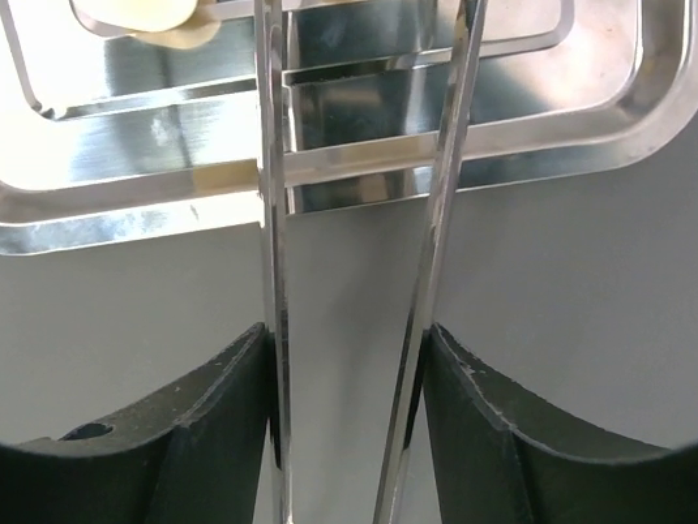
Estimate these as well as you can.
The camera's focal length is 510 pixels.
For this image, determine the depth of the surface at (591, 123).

Seen from the camera, the surface at (591, 123) lies at a depth of 6.5 in.

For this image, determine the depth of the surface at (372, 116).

Seen from the camera, the surface at (372, 116) lies at a depth of 6.6 in.

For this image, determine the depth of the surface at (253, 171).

Seen from the camera, the surface at (253, 171) lies at a depth of 6.7 in.

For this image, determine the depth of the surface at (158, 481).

Seen from the camera, the surface at (158, 481) lies at a depth of 2.4 in.

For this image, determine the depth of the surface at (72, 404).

Seen from the camera, the surface at (72, 404) lies at a depth of 7.5 in.

